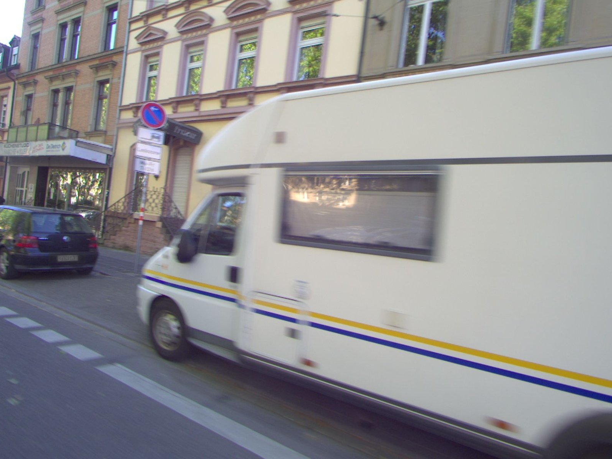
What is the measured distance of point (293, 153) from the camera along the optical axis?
10.5ft

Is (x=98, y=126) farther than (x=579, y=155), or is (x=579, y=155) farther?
(x=98, y=126)

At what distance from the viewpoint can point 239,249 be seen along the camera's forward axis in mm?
3665

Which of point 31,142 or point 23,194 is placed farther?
point 23,194

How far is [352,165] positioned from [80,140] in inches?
595

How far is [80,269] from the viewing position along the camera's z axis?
7689mm

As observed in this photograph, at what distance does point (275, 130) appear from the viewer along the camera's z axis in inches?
130

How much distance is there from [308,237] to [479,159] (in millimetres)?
1364

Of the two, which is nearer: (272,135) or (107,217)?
(272,135)

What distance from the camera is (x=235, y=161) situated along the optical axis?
3.55 meters

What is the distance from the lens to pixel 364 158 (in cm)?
289

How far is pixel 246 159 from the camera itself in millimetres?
3469

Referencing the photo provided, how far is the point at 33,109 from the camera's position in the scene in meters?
19.8

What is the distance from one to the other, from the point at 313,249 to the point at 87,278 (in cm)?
692

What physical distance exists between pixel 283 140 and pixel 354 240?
1.03 meters

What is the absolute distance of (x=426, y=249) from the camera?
264cm

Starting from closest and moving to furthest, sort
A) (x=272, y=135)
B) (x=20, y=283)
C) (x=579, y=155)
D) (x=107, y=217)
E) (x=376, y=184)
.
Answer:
(x=579, y=155), (x=376, y=184), (x=272, y=135), (x=20, y=283), (x=107, y=217)

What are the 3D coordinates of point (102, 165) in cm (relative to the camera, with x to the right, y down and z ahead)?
(-880, -267, 1602)

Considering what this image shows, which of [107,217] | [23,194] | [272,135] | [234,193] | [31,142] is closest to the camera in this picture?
[272,135]

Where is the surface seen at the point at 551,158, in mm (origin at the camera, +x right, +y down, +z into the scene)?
(1425, -396, 2282)

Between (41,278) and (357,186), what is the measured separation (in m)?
7.59

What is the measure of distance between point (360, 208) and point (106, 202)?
50.6 ft

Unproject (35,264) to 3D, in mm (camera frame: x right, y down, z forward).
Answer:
(-5149, 633, 6934)
